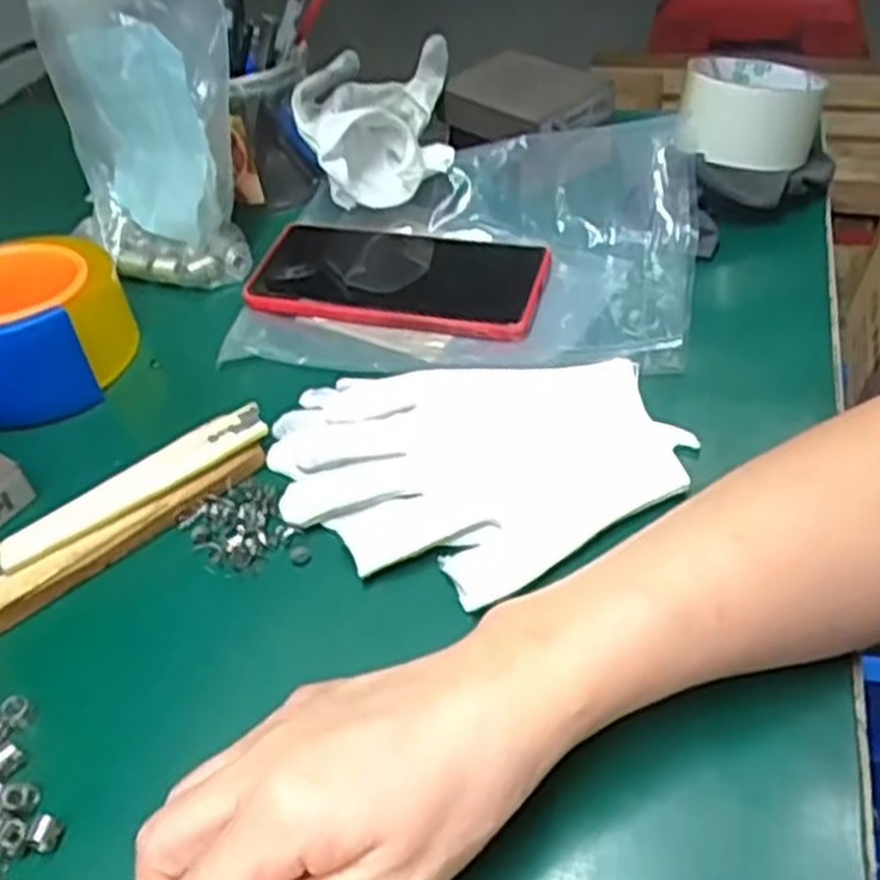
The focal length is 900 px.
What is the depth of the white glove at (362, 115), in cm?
58.2
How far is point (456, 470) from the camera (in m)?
0.387
